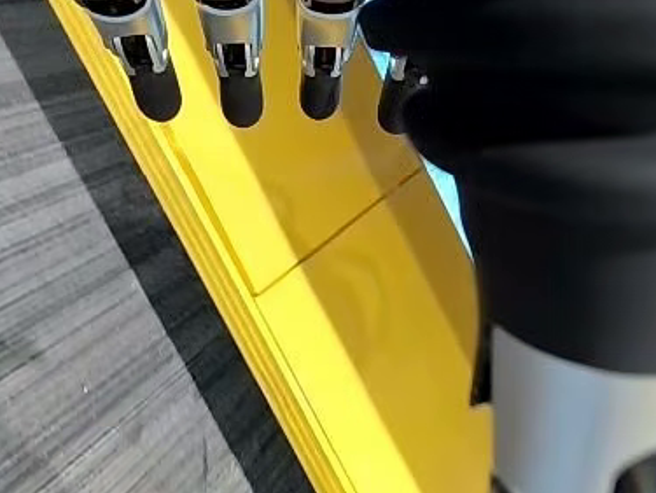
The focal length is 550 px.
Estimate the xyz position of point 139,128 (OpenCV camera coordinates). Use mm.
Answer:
(-173, -108, 484)

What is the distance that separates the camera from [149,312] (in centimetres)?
66.7

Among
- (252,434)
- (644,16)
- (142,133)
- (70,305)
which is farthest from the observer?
(252,434)

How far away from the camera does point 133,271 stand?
0.669 m

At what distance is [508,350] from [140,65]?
127 millimetres

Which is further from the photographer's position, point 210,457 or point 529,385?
point 210,457

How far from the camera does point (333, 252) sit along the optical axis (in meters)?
0.653

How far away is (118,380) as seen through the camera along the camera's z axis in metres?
0.606

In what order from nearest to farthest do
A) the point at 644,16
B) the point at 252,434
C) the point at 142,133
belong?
the point at 644,16
the point at 142,133
the point at 252,434

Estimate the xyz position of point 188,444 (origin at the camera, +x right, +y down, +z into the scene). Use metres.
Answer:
(-0.169, 0.239, 0.652)

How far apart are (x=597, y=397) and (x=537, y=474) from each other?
1.5cm

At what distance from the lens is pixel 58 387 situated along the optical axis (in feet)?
1.812

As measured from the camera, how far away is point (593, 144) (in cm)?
5.2

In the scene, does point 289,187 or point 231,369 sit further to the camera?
point 231,369

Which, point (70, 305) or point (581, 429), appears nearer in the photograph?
point (581, 429)

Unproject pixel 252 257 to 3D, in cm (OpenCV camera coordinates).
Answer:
(-7.7, 1.1, 54.7)

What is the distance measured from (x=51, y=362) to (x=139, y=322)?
0.383 ft

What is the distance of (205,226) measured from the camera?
19.30 inches

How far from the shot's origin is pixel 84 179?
656 mm

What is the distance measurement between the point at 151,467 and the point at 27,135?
1.351ft

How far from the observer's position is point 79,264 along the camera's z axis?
24.16 inches

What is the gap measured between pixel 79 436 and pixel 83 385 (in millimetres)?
51

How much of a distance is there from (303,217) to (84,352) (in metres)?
0.287
